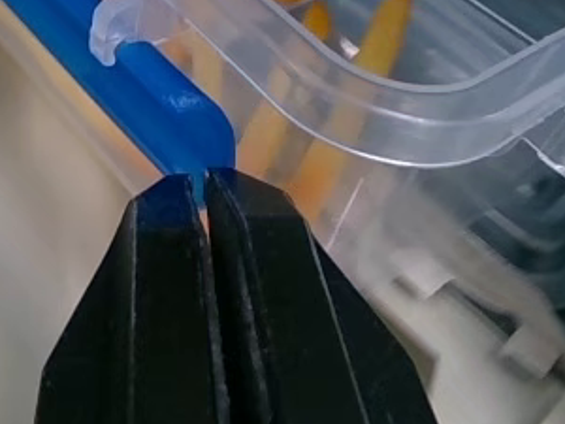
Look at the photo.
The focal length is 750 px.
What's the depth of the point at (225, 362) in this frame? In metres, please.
Maybe 0.067 m.
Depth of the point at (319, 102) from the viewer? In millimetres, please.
99 mm, roughly.
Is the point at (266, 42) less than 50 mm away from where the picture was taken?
No.
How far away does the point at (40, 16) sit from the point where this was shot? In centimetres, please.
Roughly 11.9 cm.
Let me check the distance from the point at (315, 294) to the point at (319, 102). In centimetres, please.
The distance is about 3.6 cm.
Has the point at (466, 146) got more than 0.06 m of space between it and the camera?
Yes.
